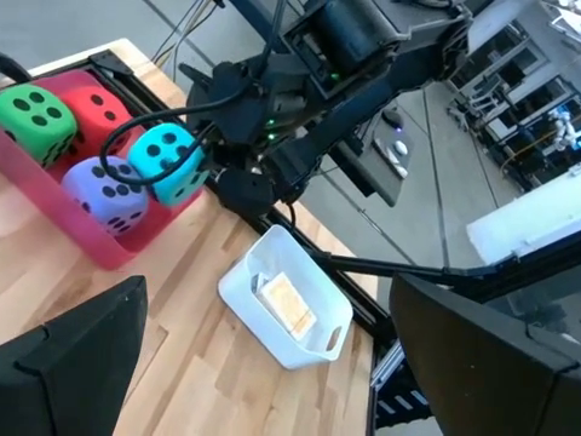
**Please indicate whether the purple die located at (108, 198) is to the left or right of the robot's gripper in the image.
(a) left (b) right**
(a)

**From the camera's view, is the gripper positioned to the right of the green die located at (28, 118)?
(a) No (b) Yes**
(b)

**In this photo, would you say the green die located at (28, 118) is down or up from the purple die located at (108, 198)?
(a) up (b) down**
(a)

